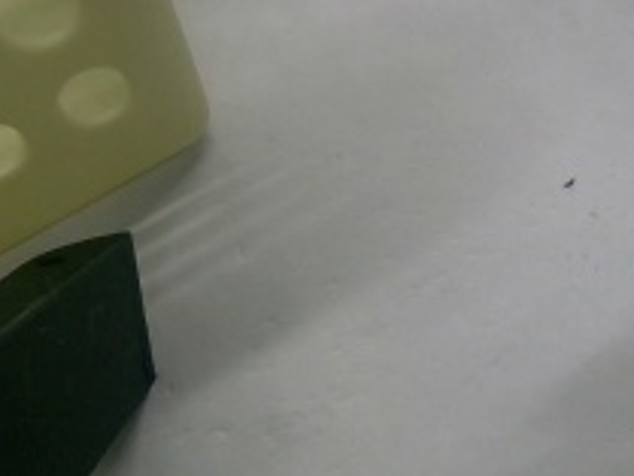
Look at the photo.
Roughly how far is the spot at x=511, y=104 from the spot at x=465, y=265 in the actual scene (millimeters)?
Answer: 32 mm or so.
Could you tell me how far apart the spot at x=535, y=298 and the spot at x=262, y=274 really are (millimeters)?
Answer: It comes to 42 mm.
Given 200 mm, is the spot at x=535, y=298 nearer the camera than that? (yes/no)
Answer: yes
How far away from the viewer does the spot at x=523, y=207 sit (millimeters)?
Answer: 104 mm or so.
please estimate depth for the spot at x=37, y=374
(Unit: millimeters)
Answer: It's 71 mm away.
